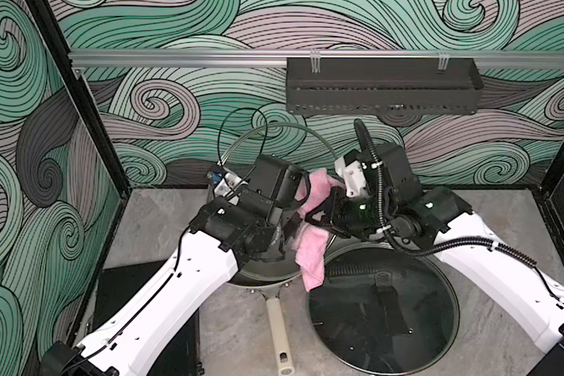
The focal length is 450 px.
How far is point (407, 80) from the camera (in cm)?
97.5
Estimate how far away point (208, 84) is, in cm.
104.6
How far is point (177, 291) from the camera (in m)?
0.478
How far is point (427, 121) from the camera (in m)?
1.123
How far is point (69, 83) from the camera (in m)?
0.997
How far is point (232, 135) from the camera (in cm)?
116.2
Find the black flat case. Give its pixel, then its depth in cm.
(176, 360), 49.4 cm
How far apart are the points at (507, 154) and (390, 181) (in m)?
0.748
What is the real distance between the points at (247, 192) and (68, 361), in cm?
27.7
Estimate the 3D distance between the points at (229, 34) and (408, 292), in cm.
73.6
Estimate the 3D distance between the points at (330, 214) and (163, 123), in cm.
65.2
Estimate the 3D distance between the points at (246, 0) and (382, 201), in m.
0.561
